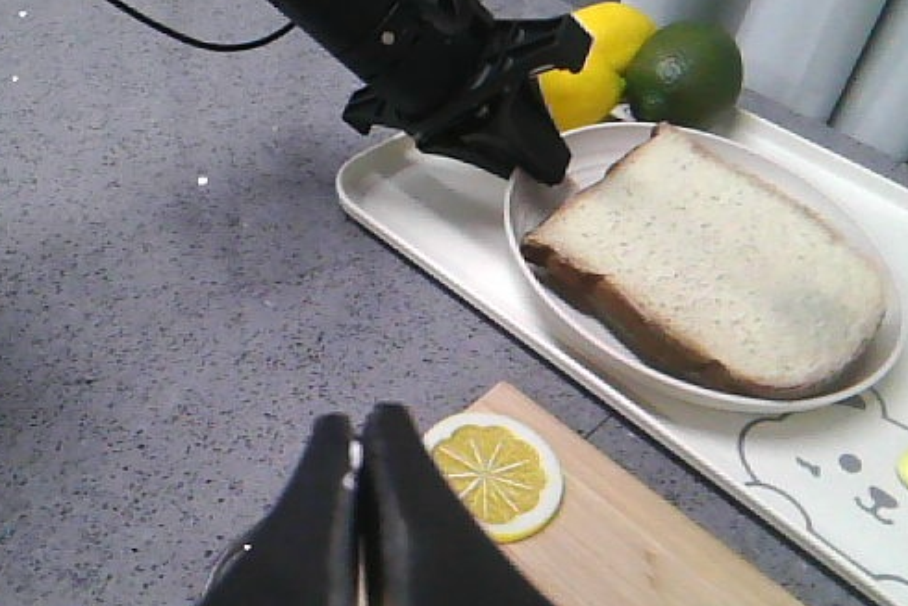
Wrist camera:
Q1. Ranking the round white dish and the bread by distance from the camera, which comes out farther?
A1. The round white dish is the farther one.

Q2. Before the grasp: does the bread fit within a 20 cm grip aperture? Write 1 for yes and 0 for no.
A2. 1

